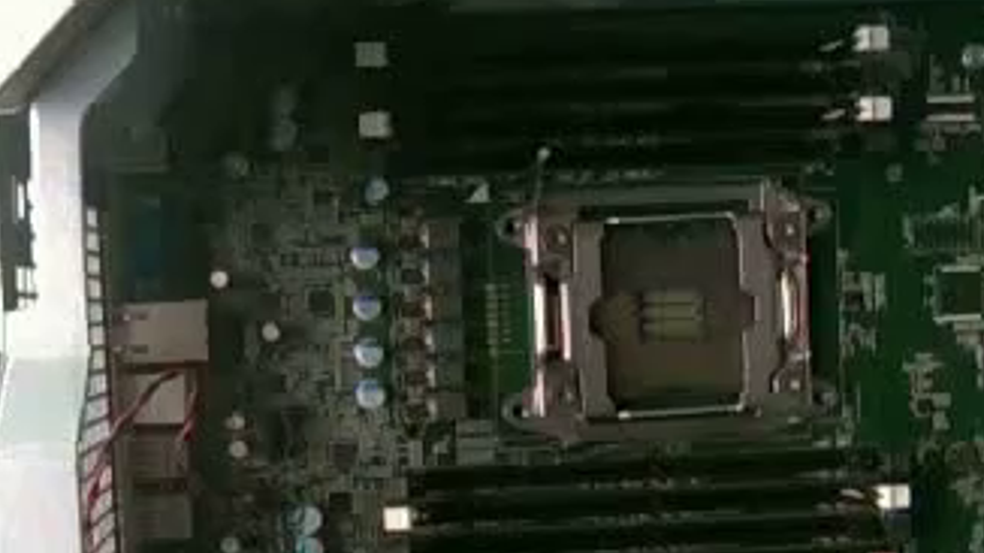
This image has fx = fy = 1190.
**Question:** If I add a logo on one half, which half keeps it off the processor socket, right or left?
**Answer:** left

**Question:** Would the NumPy slice img[:, :img.shape[1] // 2] include the processor socket?
**Answer:** no

